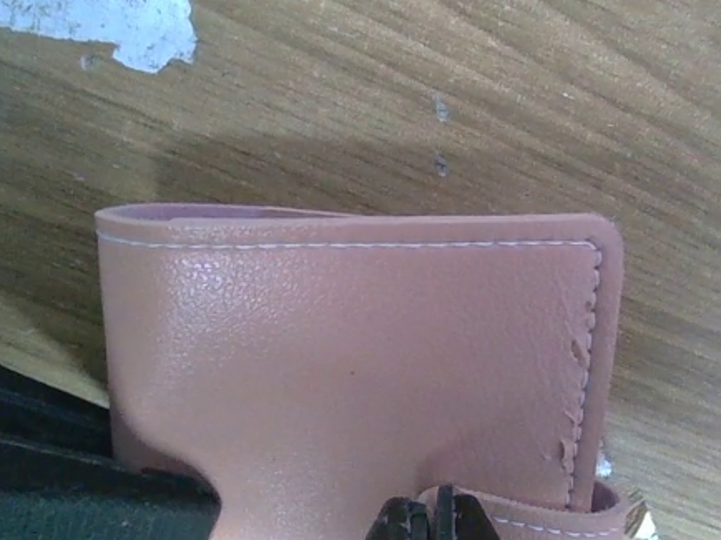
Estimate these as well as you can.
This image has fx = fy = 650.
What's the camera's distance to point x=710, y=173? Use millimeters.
About 98 mm.
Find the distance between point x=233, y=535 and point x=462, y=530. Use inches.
Approximately 1.8 in.
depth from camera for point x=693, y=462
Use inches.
Roughly 4.3 in.
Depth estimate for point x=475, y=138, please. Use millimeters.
I'd say 102 mm.
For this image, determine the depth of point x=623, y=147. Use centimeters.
Roughly 9.9 cm from the viewpoint.
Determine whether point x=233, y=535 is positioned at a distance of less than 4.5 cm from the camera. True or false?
False
